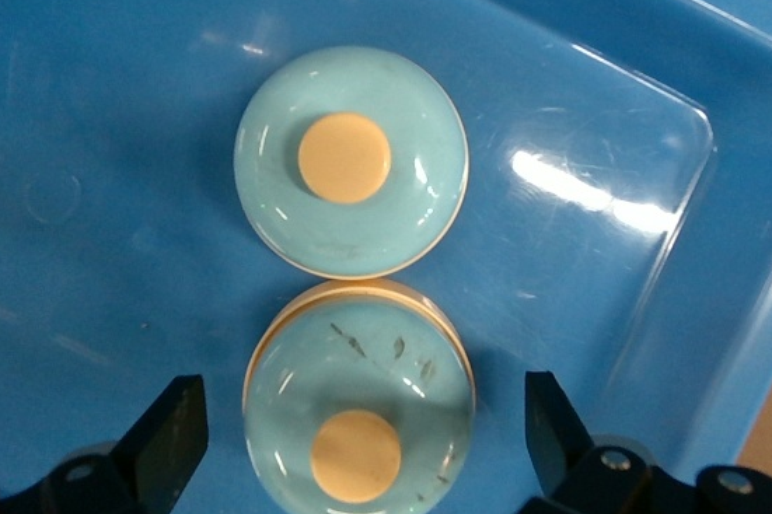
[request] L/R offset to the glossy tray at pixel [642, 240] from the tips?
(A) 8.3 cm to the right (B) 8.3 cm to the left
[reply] A
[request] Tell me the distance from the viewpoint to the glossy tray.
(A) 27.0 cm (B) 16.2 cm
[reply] B
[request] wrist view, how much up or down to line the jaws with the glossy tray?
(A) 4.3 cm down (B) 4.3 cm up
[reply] B
